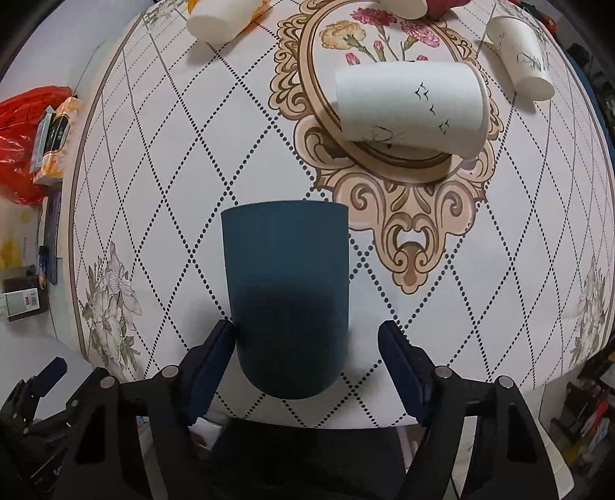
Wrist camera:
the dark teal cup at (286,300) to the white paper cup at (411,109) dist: 11.6cm
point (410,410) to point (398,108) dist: 14.1cm
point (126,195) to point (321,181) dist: 19.6cm
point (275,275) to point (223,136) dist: 14.0cm
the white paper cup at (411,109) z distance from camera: 9.8cm
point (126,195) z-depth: 18.6cm
